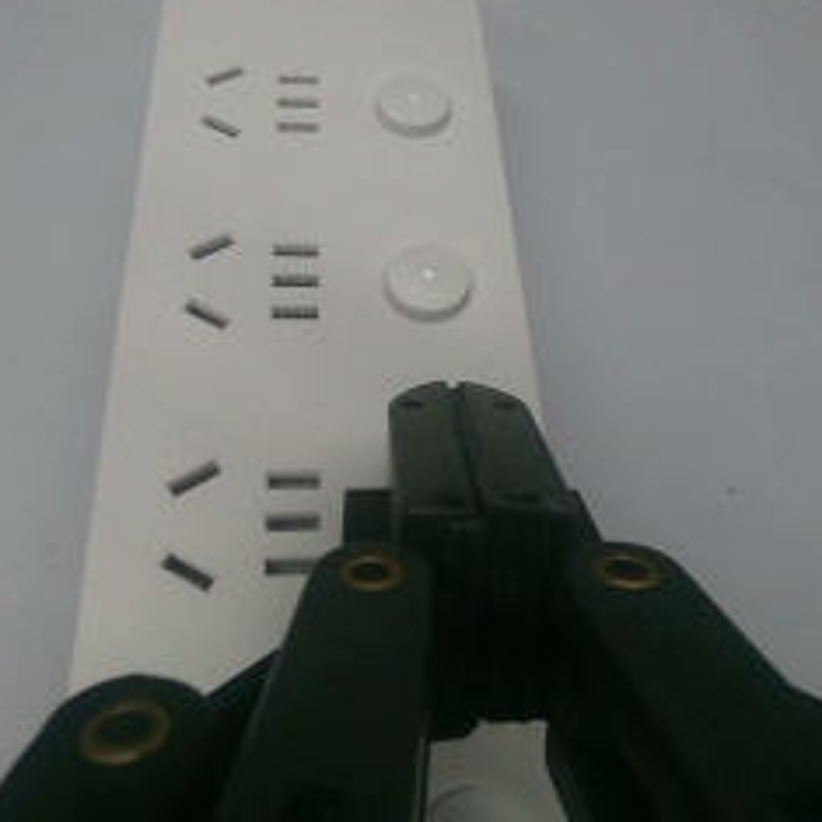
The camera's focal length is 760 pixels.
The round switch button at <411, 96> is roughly 1.4 cm across.
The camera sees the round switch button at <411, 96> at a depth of 14.7 cm.
